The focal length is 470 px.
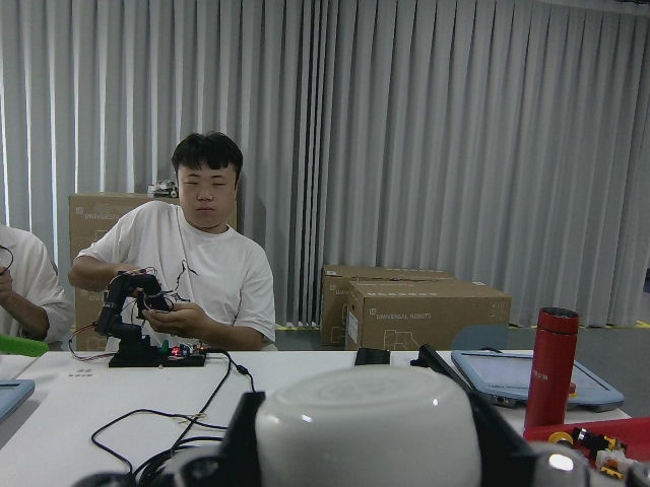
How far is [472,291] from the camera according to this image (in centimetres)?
291.9

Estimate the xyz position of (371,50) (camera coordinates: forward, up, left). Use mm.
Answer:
(3285, 1347, -306)

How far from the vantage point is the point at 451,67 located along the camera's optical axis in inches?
132.92

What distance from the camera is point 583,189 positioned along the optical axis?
11.930 ft

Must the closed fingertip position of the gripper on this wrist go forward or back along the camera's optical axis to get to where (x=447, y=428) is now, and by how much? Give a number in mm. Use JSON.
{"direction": "back", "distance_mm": 43}

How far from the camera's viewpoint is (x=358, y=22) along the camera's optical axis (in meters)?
3.24

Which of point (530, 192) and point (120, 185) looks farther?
point (530, 192)

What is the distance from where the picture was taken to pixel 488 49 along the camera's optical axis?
338.8 centimetres

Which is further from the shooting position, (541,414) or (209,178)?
(209,178)

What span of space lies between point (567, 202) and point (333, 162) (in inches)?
72.49

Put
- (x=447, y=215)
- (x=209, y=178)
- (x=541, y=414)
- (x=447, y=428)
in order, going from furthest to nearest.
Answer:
(x=447, y=215) → (x=209, y=178) → (x=541, y=414) → (x=447, y=428)

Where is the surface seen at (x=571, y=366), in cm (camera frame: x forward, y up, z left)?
(79.9, -20.9, -41.3)

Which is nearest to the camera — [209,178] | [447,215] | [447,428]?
[447,428]

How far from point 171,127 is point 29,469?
276.6 centimetres

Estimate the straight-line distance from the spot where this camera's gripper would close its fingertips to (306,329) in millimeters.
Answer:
3390

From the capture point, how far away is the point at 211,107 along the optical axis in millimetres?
3154

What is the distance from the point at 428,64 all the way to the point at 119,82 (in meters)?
2.09

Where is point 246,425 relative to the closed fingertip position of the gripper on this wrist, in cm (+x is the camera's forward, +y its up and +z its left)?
(-2.9, 0.7, 3.4)

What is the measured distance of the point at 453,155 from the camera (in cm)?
347.9

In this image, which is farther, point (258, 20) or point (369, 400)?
point (258, 20)

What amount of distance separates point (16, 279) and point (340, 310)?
81.07 inches

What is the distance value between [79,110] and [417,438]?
3.44 m

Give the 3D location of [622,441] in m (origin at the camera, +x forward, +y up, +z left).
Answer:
(0.747, -0.317, -0.470)

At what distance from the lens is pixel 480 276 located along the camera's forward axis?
143.48 inches

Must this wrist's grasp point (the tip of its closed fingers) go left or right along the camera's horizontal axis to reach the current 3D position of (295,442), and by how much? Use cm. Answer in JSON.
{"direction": "left", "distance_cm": 1.9}

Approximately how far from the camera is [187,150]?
1.35m

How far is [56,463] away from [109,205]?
7.353 ft
